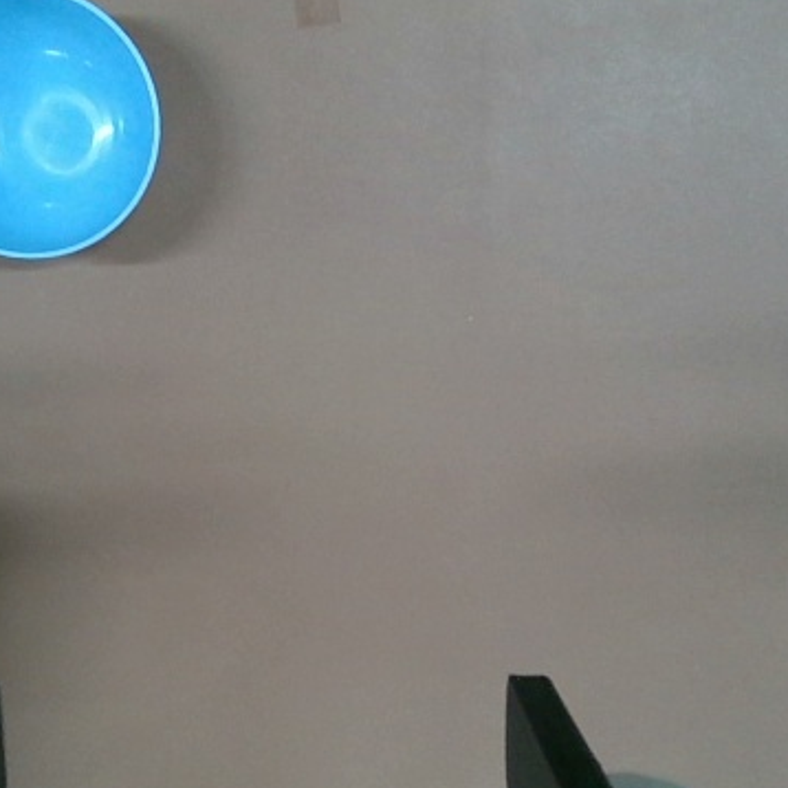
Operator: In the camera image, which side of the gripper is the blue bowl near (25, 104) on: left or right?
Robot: left
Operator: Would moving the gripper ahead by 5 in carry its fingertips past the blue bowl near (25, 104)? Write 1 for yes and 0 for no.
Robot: 0
